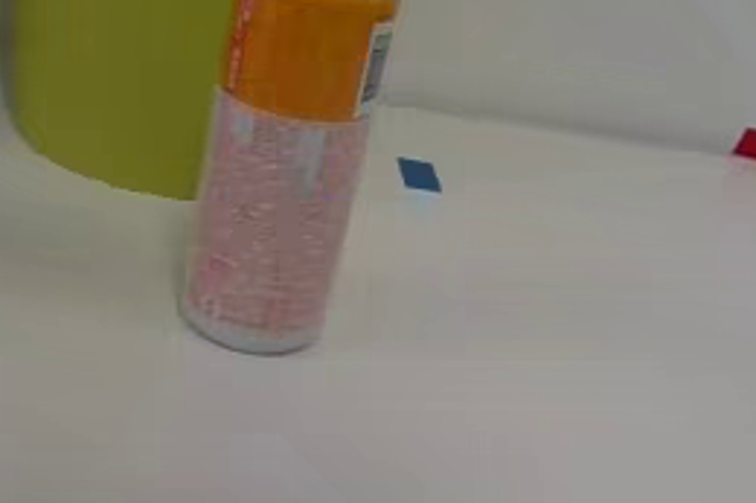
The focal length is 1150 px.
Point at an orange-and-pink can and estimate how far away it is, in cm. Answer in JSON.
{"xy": [295, 146], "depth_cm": 35.9}
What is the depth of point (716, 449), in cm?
39.6
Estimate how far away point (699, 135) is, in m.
0.687
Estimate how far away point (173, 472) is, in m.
0.332
